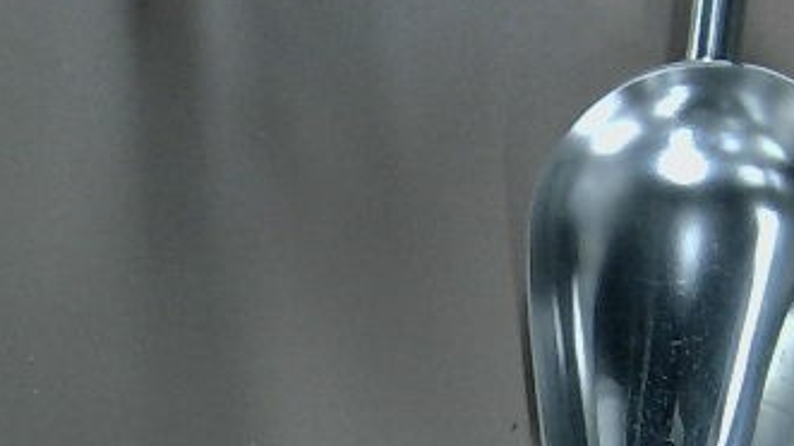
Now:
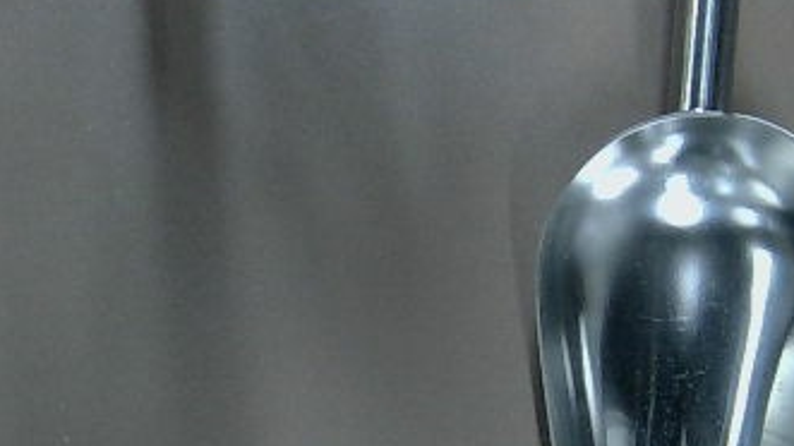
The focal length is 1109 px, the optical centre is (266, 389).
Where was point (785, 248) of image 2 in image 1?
[792, 208]
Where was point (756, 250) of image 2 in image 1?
[762, 211]
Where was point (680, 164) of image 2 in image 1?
[684, 118]
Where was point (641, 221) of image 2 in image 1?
[642, 178]
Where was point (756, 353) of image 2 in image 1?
[758, 319]
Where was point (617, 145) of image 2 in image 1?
[618, 95]
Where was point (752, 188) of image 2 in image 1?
[759, 144]
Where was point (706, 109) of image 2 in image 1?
[714, 58]
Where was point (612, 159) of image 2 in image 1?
[613, 111]
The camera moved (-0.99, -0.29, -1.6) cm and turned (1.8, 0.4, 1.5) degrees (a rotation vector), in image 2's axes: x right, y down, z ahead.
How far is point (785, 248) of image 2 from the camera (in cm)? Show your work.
Match in image 1: (792, 208)
Lens distortion: small
With the camera's turn undone = (792, 208) rotated by (-1.8, -0.4, -1.5) degrees = (776, 231)
Disparity in y = 231 − 248 = -17 px
Pixels from centre = 231 − 389 = -158 px
Depth = (focal length × move down − pixels from centre × move ahead) / disparity = (1109 × (-0.29) − (-158) × (-1.6)) / (-17) = (-321.61 − 252.8) / (-17) = -574.41 / (-17) = 33.8 cm
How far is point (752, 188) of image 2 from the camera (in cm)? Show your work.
Match in image 1: (759, 144)
Lens distortion: small
With the camera's turn undone = (759, 144) rotated by (-1.8, -0.4, -1.5) degrees = (740, 168)
Disparity in y = 168 − 188 = -20 px
Pixels from centre = 168 − 389 = -221 px
Depth = (focal length × move down − pixels from centre × move ahead) / disparity = (1109 × (-0.29) − (-221) × (-1.6)) / (-20) = (-321.61 − 353.6) / (-20) = -675.21 / (-20) = 33.8 cm
